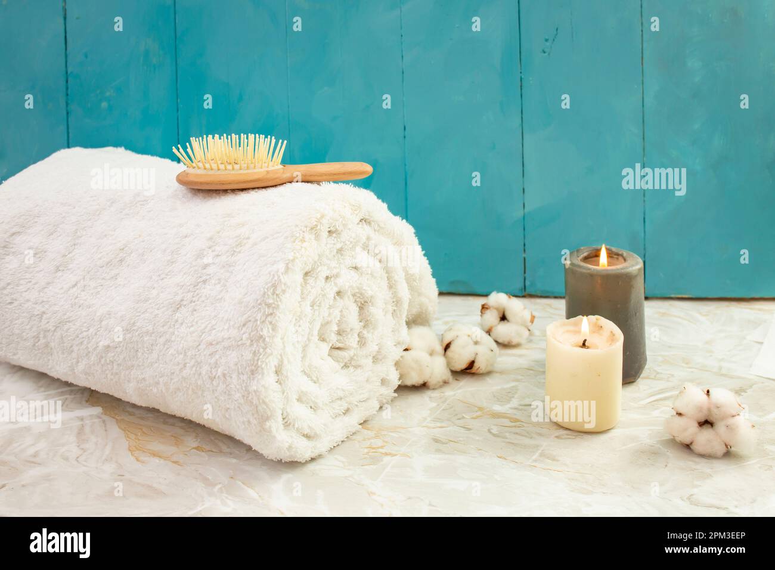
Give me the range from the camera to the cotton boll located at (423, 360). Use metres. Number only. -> 1.25
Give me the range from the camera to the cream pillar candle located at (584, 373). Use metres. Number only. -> 1.15
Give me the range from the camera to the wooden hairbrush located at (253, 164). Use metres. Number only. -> 1.21
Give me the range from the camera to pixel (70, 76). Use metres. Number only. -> 1.57
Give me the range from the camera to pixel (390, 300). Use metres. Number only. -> 1.21
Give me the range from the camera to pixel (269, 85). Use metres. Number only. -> 1.53
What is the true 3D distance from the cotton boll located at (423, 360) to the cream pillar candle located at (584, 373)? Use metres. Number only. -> 0.18
